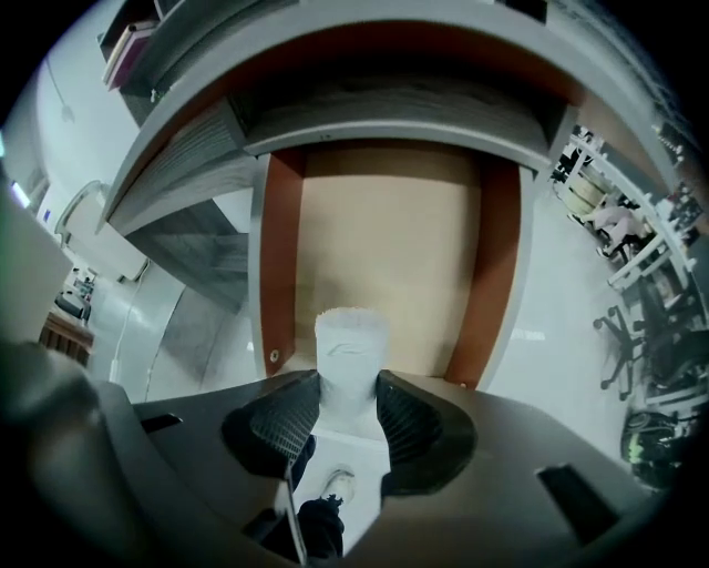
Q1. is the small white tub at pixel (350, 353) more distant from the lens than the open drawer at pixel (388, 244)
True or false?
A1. False.

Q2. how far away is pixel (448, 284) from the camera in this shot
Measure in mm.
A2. 141

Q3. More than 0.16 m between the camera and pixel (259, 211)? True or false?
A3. False.

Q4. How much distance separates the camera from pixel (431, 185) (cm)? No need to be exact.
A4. 13

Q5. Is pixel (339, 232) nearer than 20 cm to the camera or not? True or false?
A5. True.

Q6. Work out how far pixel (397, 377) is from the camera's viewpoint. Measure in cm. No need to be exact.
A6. 9

